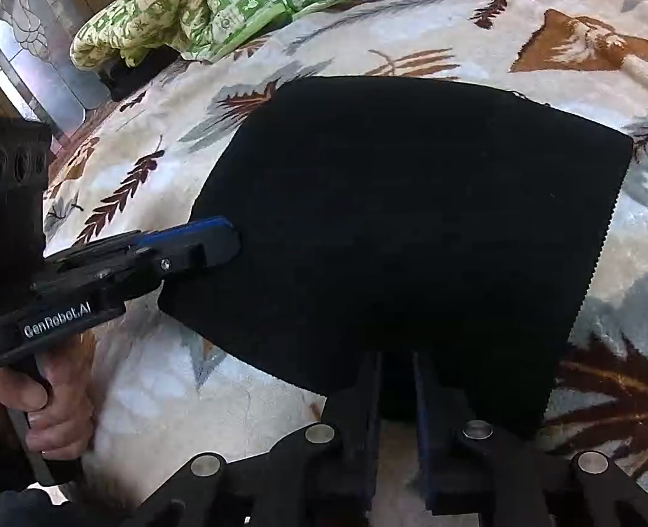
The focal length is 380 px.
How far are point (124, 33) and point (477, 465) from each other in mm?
727

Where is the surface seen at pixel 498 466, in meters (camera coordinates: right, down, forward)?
(0.032, 0.040, 0.060)

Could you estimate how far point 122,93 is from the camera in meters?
0.666

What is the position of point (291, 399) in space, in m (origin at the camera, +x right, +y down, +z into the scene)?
(-0.015, 0.057, 0.152)

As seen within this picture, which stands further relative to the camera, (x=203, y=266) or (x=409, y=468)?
(x=203, y=266)

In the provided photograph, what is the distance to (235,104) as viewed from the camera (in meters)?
0.363

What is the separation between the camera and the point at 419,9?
0.347 m

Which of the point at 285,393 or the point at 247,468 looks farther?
the point at 285,393

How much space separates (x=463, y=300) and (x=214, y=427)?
12.6cm

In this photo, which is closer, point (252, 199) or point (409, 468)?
point (409, 468)

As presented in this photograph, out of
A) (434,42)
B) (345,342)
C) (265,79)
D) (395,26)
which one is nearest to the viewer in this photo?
(345,342)

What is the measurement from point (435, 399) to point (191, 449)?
0.422 ft

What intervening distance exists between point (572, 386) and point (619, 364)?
20 millimetres

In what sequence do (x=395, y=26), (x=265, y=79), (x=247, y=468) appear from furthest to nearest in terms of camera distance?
(x=265, y=79) > (x=395, y=26) > (x=247, y=468)

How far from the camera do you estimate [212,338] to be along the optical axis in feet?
0.606

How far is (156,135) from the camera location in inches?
15.92

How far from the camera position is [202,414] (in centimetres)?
16.5

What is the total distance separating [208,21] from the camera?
520mm

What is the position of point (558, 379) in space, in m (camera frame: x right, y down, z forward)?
(0.080, 0.042, 0.109)

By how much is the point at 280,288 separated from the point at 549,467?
0.122m

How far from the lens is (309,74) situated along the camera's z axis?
0.331 meters

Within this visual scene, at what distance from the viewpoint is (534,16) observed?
0.816 ft

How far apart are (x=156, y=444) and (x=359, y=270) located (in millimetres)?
140
